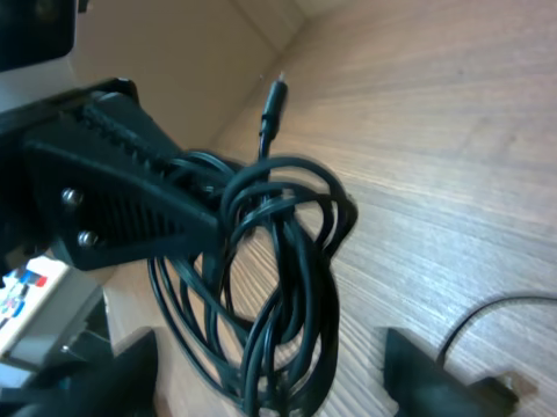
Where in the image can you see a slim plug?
[272,107]

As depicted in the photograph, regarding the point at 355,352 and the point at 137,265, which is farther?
the point at 137,265

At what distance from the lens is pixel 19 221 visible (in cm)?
14.4

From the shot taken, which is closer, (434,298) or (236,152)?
(434,298)

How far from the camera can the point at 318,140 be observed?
0.534 meters

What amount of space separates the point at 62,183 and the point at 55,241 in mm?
32

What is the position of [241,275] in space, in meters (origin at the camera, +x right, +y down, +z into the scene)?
(-0.047, 0.085, 0.478)

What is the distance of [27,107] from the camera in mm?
148

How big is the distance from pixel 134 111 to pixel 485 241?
0.837ft

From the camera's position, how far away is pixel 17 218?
143mm

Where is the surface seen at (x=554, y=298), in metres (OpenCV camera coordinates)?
(0.168, 0.055, 0.228)

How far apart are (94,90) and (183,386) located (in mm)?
371

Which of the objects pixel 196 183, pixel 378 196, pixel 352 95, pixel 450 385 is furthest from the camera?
pixel 352 95

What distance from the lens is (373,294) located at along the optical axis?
32.2 centimetres

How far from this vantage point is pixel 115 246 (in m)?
0.148

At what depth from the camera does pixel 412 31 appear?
0.521m

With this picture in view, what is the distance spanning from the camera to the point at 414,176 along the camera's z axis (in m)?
0.366

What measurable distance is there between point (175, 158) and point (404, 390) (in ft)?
0.347
